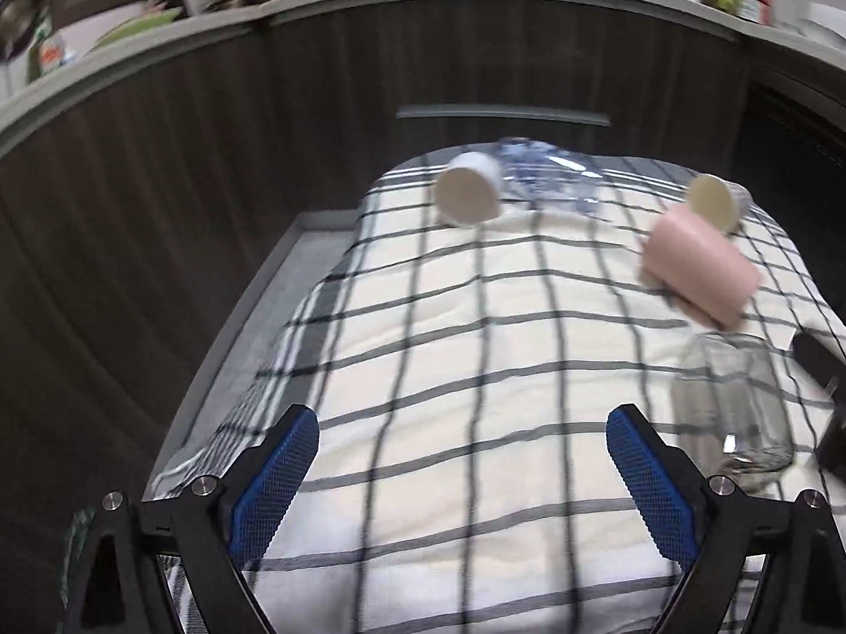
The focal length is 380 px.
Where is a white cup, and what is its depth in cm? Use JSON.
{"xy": [468, 186], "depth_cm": 35.3}
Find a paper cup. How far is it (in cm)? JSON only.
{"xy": [722, 203], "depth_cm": 34.9}
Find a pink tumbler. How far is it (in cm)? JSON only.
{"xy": [685, 252], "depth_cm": 27.4}
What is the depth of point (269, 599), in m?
0.136
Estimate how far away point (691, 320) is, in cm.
28.5
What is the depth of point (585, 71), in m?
0.806
